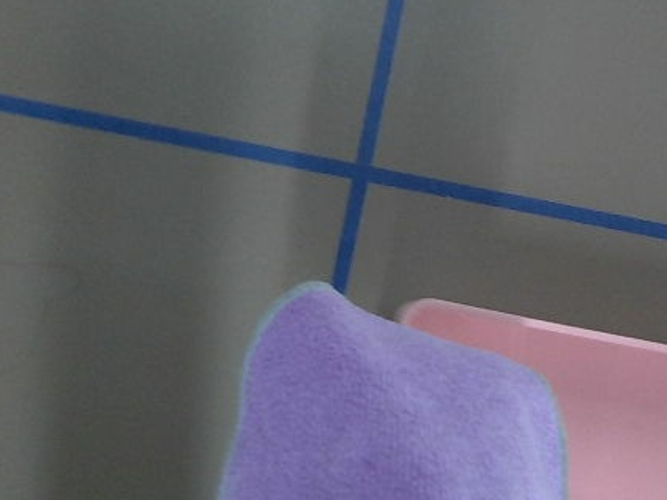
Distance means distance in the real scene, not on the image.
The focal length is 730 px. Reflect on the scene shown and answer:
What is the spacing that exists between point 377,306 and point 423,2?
193 mm

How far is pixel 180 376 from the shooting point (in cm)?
45.5

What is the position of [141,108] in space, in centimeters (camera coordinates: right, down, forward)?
(-11.5, -8.6, 45.1)

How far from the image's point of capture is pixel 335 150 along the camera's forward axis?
1.488ft

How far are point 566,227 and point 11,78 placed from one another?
1.150 feet

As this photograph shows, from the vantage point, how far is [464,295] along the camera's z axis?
1.499ft

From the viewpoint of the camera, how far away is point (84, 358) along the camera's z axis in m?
0.45

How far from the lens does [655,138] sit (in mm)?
458

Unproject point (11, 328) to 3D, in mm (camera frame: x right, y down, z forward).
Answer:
(-191, 47, 452)

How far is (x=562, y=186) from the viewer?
0.46 metres

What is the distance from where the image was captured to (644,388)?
45.8 cm

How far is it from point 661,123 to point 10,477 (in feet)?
1.51

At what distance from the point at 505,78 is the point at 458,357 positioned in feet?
0.92

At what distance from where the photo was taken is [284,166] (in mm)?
453

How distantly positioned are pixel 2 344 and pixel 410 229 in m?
0.25

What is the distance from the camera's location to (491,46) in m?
0.45

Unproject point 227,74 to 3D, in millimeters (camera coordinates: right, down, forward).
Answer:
(-64, -107, 451)

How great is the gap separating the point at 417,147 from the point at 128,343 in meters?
0.21
